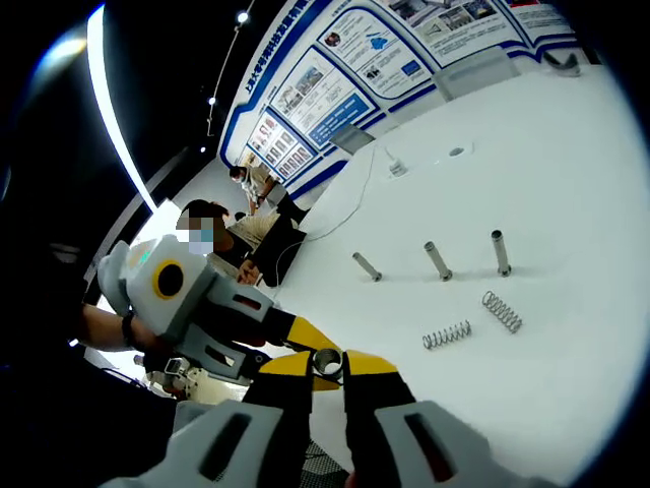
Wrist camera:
1. Which one is more in the foreground, point [367, 148] or point [329, 235]? Use a full sentence.
Point [367, 148] and point [329, 235] differ in depth, and the closer of them is point [329, 235].
2. What is the depth value of point [252, 288]? Use a full sentence.
The depth of point [252, 288] is 16.4 centimetres.
3. please estimate depth for point [448, 115]
Use a full sentence.
Along the camera's viewing axis, point [448, 115] is 57.7 centimetres out.
4. Find out if point [246, 116] is farther than 700 centimetres from the camera
True or false?
False
5. For the log: distance between point [252, 288] and point [448, 115]? Tell me briefly.
Straight-line distance, point [252, 288] to point [448, 115]: 83.8 centimetres.
6. I want to know how far point [400, 173] is from the camera. Use a full sentence.
The distance from the camera to point [400, 173] is 51.3 centimetres.
7. Distance from point [367, 148] to point [246, 116]? Use a full sentence.
The segment joining point [246, 116] and point [367, 148] has a length of 273.0 centimetres.
